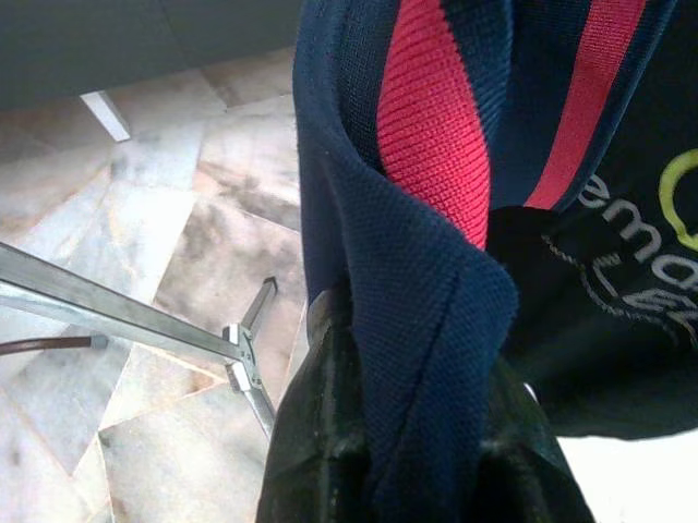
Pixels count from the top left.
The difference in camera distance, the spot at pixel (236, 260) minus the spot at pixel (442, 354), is 85.7 cm.
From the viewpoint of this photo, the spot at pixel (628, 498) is 69.3 cm away.
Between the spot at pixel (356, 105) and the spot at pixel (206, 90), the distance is 120.3 cm.
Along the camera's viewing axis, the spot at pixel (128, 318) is 29.0 cm out.
